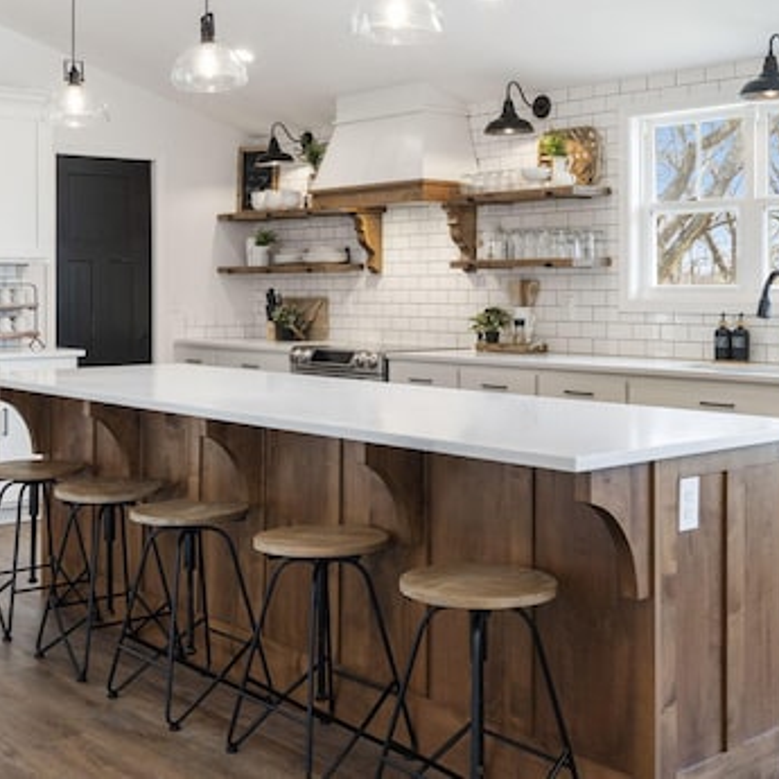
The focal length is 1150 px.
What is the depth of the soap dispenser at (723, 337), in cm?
528.9
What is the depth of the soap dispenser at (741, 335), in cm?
527.0
